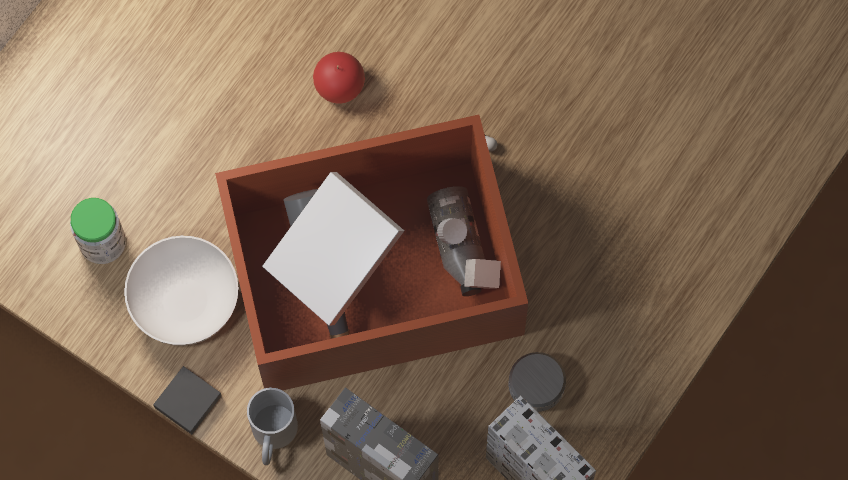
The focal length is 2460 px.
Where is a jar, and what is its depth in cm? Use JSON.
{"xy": [97, 230], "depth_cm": 364.5}
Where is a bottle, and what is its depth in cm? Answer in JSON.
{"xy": [465, 249], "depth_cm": 368.5}
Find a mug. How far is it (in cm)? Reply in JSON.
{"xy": [272, 420], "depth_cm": 367.0}
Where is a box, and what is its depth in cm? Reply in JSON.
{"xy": [333, 248], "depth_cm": 356.3}
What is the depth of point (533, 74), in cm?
384.3
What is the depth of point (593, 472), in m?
3.44
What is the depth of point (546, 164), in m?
3.80
